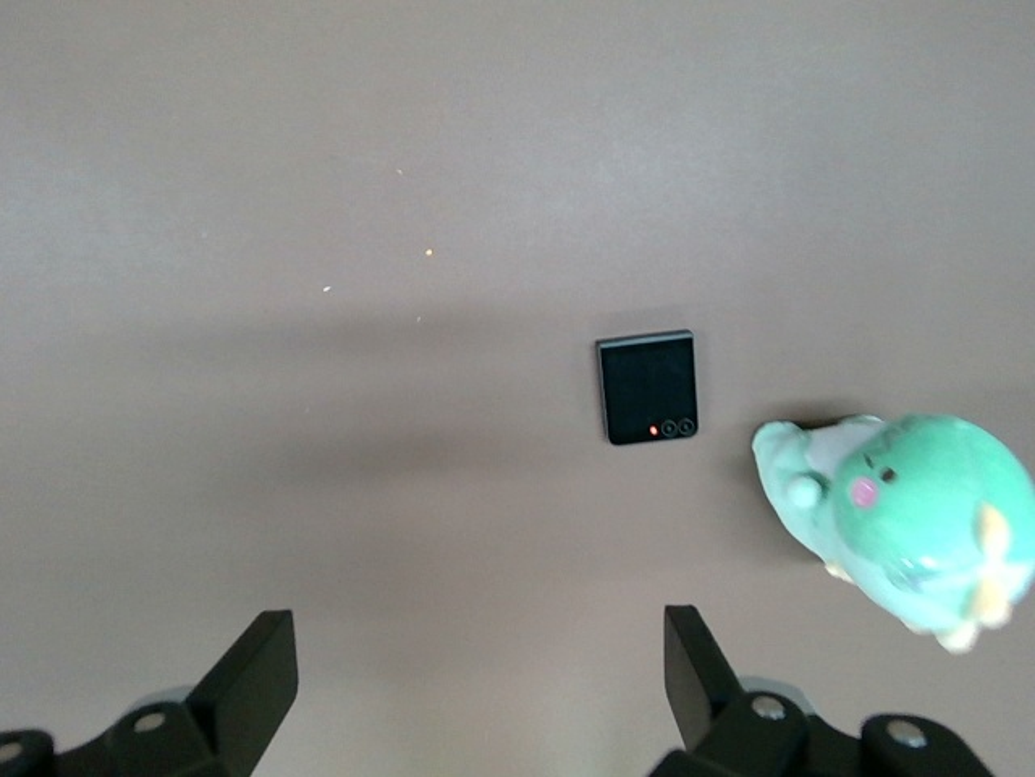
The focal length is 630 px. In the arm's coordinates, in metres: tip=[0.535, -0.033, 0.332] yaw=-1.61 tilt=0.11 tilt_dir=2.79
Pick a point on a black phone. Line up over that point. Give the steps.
Black phone: pixel (649, 379)
Spot straight below the gripper: (516, 376)
Offset right in the picture ≈ 0.101 m
Offset up in the picture ≈ -0.003 m
Picture right, in the arm's axes = (cos(yaw), sin(yaw)) = (cos(-1.61), sin(-1.61)) = (-0.039, -0.999)
Picture up, in the arm's axes = (-sin(yaw), cos(yaw)) = (0.999, -0.039)
Move = offset right * picture right + offset up * picture up = 0.101 * (-0.039, -0.999) + (-0.003) * (0.999, -0.039) = (-0.007, -0.101) m
Goal = tip + move = (0.535, -0.033) + (-0.007, -0.101) = (0.528, -0.134) m
Length of the move = sqrt((-0.007)^2 + (-0.101)^2) = 0.101 m
Already lined up (within 0.02 m)? 0.101 >= 0.02, so no
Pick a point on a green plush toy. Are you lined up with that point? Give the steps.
Green plush toy: pixel (914, 509)
Spot straight below the gripper: (516, 376)
Offset right in the picture ≈ 0.217 m
Offset up in the picture ≈ -0.044 m
Picture right, in the arm's axes = (cos(yaw), sin(yaw)) = (cos(-1.61), sin(-1.61)) = (-0.039, -0.999)
Picture up, in the arm's axes = (-sin(yaw), cos(yaw)) = (0.999, -0.039)
Move = offset right * picture right + offset up * picture up = 0.217 * (-0.039, -0.999) + (-0.044) * (0.999, -0.039) = (-0.052, -0.215) m
Goal = tip + move = (0.535, -0.033) + (-0.052, -0.215) = (0.483, -0.248) m
Length of the move = sqrt((-0.052)^2 + (-0.215)^2) = 0.221 m
Lined up (within 0.02 m)? 0.221 >= 0.02, so no
